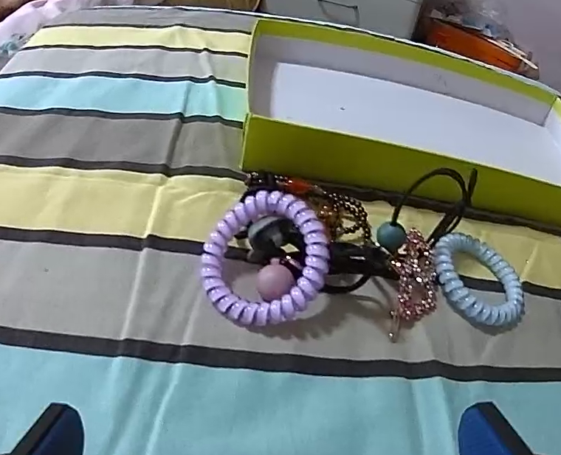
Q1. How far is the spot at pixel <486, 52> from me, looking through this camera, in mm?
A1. 1155mm.

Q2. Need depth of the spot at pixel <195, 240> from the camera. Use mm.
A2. 198mm.

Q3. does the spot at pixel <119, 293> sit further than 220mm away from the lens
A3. No.

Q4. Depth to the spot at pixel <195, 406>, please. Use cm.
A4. 14.5cm.

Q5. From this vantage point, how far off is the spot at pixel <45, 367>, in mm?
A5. 144mm.

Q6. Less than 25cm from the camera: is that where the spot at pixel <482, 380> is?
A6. Yes.

